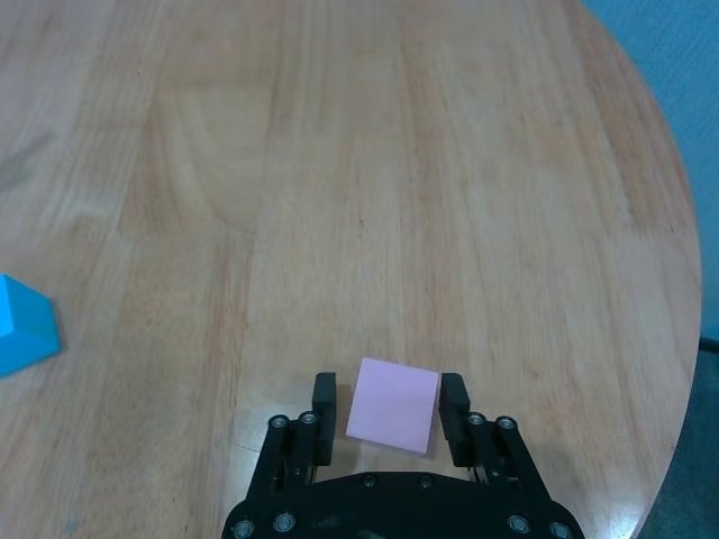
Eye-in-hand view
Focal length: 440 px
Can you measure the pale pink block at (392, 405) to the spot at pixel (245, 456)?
7.0 cm
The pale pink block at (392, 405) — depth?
16.4 cm
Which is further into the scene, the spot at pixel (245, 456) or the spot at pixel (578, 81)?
The spot at pixel (578, 81)
